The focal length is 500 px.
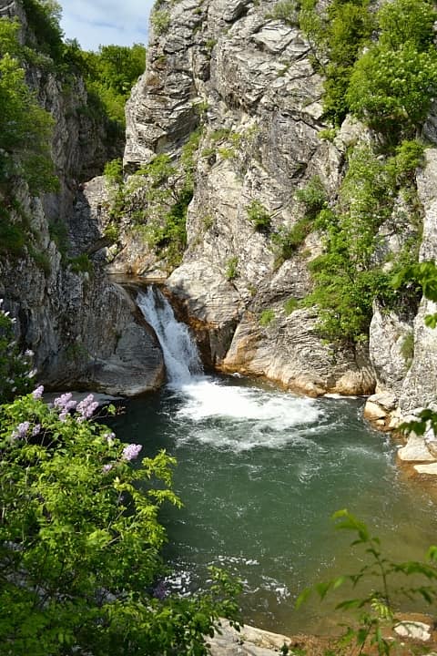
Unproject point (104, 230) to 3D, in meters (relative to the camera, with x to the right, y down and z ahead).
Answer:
(-8.17, -7.00, 35.50)

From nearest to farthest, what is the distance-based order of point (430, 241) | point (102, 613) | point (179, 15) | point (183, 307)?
point (102, 613) < point (430, 241) < point (183, 307) < point (179, 15)

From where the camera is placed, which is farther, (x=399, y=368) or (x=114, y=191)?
(x=114, y=191)

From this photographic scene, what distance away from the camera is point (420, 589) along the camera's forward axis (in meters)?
2.19

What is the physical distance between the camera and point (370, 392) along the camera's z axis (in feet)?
59.5

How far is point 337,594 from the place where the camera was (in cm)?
863

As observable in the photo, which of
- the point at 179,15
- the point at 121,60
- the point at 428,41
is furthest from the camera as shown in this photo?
the point at 121,60

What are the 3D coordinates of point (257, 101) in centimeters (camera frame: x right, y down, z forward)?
(187, -1094, 2402)

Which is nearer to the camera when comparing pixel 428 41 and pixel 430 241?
pixel 430 241

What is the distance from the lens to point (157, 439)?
14.9 m

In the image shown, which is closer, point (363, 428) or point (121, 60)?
point (363, 428)

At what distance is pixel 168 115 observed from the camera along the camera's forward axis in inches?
1305

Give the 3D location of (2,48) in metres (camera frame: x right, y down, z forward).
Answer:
(-10.33, -13.34, 23.73)

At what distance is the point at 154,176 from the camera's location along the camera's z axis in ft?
108

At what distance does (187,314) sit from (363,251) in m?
8.58

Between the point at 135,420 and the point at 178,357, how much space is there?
5422mm

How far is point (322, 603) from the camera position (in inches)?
331

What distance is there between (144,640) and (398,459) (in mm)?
10845

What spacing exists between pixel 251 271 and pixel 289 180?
4.33 metres

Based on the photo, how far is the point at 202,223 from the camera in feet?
87.2

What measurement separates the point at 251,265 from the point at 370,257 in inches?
241

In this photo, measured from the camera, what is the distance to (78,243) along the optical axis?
115ft

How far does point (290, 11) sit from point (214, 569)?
26309 millimetres
